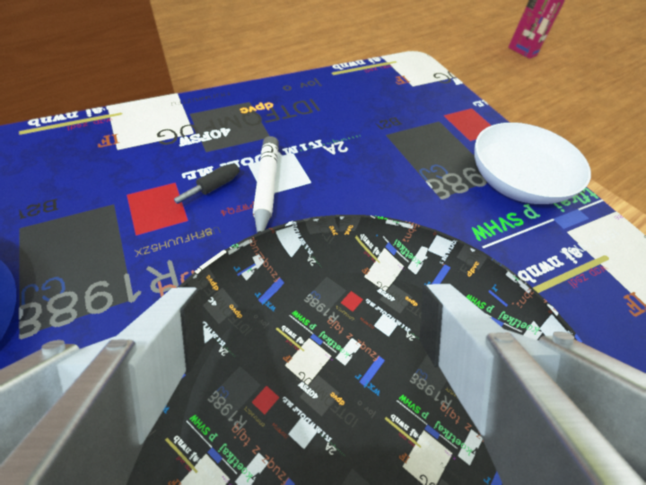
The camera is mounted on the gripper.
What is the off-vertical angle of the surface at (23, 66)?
0°
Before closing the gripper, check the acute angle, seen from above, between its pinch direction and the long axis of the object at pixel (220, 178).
44°
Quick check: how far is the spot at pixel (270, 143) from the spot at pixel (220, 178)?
44 mm
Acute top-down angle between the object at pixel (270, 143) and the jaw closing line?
89°
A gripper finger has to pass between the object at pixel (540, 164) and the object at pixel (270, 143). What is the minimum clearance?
134 mm
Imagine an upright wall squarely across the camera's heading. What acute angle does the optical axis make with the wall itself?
38°
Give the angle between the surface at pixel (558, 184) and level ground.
0°
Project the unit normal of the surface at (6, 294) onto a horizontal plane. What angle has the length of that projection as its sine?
90°
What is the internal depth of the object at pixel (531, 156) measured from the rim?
12 mm
